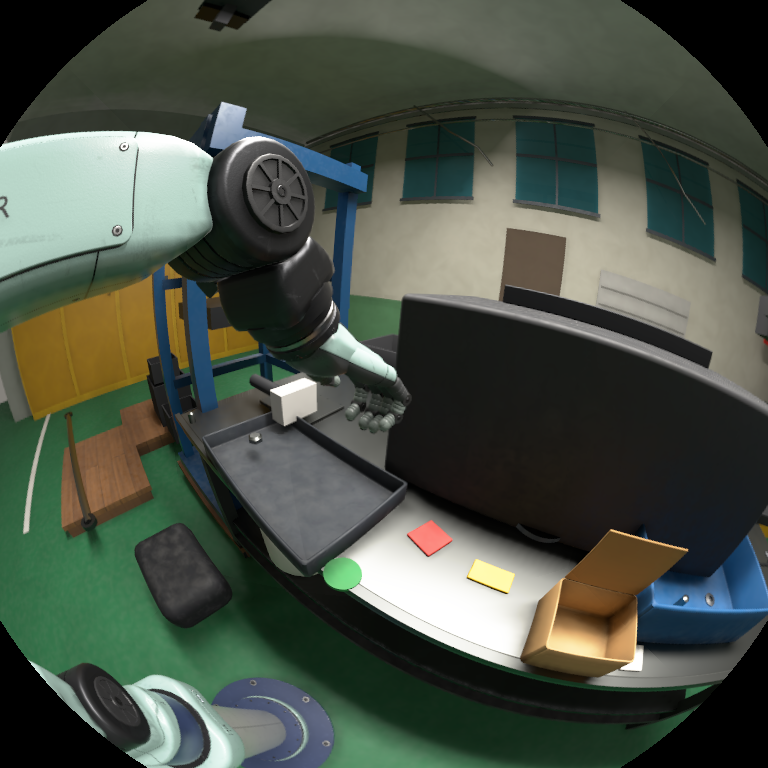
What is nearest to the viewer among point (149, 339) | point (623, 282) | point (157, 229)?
point (157, 229)

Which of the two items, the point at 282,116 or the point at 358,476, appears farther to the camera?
the point at 282,116

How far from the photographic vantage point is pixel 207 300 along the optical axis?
118.0 cm

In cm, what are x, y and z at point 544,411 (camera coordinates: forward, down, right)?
(42.2, 4.9, 28.4)

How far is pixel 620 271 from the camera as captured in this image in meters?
2.222

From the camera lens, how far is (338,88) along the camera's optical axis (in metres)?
2.316

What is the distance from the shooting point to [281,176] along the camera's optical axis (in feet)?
0.326

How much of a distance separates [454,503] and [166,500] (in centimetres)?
184.9

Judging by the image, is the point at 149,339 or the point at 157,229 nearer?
the point at 157,229

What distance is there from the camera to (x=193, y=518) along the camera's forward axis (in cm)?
124.7

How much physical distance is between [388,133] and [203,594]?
515.6cm

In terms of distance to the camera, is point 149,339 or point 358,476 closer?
point 358,476

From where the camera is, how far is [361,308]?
14.982 ft

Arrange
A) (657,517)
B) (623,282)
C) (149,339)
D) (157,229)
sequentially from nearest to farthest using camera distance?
(157,229)
(657,517)
(623,282)
(149,339)

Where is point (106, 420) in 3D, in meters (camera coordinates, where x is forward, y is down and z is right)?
(1.871, 0.406, -3.088)

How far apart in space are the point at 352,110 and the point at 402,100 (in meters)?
0.941

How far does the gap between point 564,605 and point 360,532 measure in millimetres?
435

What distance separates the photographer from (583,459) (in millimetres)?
394

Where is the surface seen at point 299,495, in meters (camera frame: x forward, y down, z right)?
(0.570, 0.257, -0.195)

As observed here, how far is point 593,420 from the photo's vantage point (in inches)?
14.61

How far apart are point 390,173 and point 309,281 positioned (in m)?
4.740

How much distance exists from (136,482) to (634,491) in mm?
2385

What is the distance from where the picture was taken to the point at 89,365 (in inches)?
81.71
